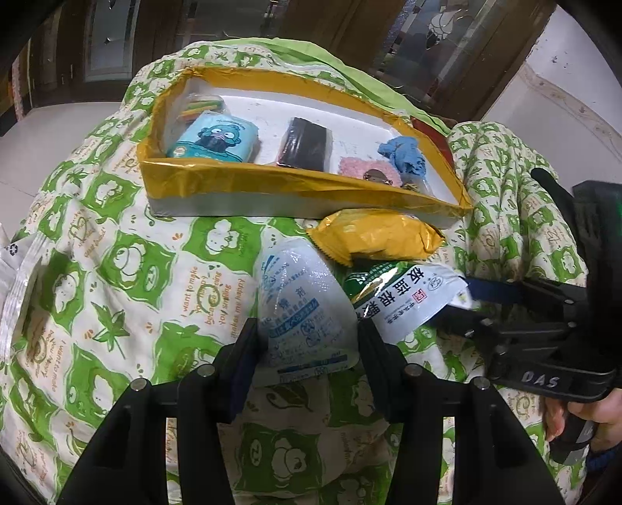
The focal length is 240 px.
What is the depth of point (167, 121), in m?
0.14
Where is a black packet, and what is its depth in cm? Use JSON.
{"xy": [305, 144], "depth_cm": 17.4}
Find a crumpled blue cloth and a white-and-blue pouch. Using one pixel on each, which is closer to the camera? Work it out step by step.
Crumpled blue cloth: at (402, 154), depth ~ 22.7 cm
White-and-blue pouch: at (303, 307), depth ~ 10.3 cm
Compare the depths: 10.3 < 22.7
Closer: white-and-blue pouch
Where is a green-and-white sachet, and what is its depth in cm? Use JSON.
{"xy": [404, 299], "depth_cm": 13.2}
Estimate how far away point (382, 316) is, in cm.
12.8
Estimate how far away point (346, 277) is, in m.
0.15
